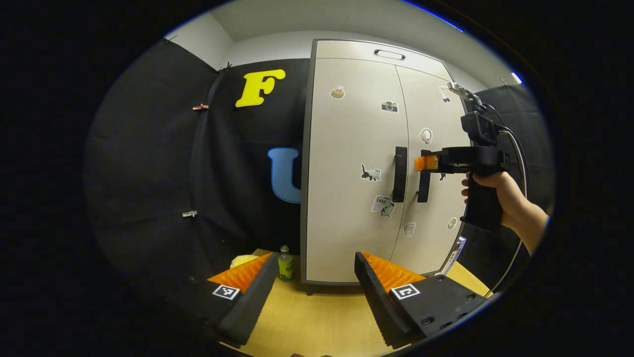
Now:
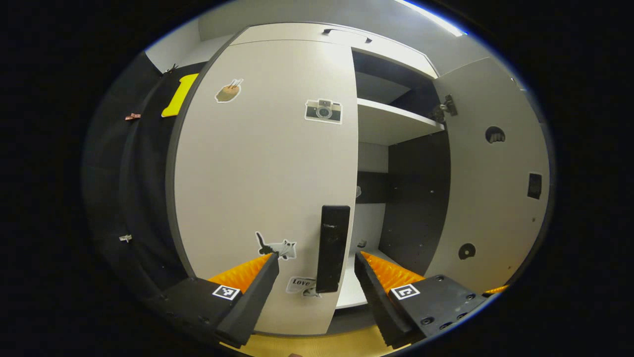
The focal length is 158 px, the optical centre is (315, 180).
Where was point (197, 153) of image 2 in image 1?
[327, 123]
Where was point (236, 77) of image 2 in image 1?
[340, 84]
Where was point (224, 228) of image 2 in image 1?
[344, 162]
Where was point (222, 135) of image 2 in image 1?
[342, 115]
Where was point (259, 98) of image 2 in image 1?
[358, 98]
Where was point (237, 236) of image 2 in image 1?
[352, 166]
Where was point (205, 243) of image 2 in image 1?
[329, 173]
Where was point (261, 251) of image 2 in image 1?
[364, 175]
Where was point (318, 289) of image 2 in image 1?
[394, 198]
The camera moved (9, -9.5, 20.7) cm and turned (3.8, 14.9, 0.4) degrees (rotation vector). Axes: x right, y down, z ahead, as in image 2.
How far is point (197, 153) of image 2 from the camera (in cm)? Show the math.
Same point in image 1: (327, 123)
Lens distortion: too large to triangulate
Depth ≈ 16.5 cm
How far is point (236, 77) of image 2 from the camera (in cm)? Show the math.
Same point in image 1: (340, 84)
Lens distortion: too large to triangulate
Depth ≈ 17.1 cm
